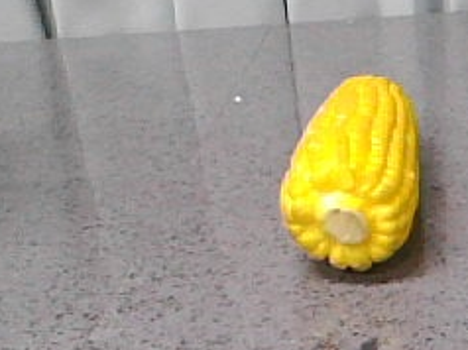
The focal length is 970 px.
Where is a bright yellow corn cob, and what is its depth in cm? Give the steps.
Pixel: (351, 181)
Edges: (286, 174), (417, 174)
Apparent span = 417 − 286 = 131 px
True span ≈ 5.0 cm
Depth = focal length × true span ÷ apparent span = 970 × 5.0 ÷ 131 = 37.0 cm
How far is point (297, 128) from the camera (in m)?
0.534
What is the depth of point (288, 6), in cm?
78.0
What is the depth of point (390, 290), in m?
0.352
